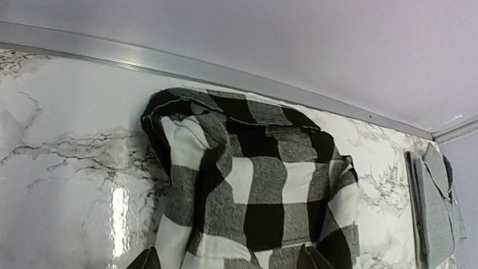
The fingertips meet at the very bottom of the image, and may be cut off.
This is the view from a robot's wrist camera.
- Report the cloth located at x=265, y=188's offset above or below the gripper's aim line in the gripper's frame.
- 48 millimetres down
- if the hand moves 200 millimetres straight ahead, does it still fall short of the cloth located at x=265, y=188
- no
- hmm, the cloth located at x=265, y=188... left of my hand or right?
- right
